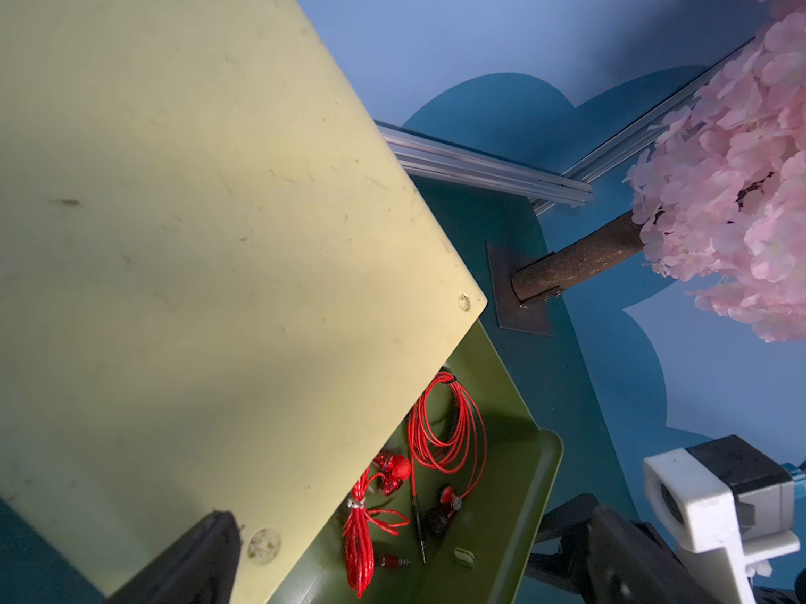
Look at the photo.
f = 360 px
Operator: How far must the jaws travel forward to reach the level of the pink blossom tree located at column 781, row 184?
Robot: 0.243 metres
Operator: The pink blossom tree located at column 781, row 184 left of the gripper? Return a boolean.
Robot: False
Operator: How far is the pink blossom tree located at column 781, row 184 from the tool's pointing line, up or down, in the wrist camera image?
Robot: Up by 0.039 metres
